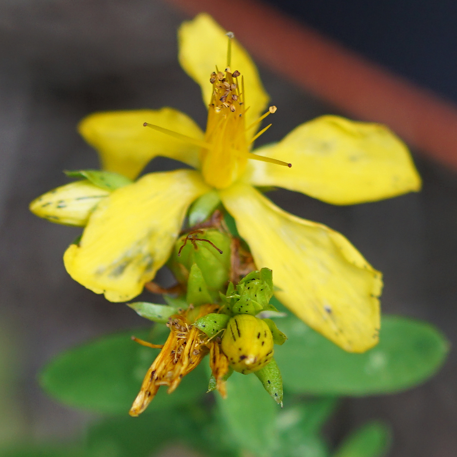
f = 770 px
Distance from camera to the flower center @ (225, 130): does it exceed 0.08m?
nope
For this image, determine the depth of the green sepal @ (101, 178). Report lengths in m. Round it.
0.05m
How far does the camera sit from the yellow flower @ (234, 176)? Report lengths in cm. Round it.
5cm
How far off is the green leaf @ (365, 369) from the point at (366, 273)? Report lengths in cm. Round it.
1cm
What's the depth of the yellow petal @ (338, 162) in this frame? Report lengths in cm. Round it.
5cm
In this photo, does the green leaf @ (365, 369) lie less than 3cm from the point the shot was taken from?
nope
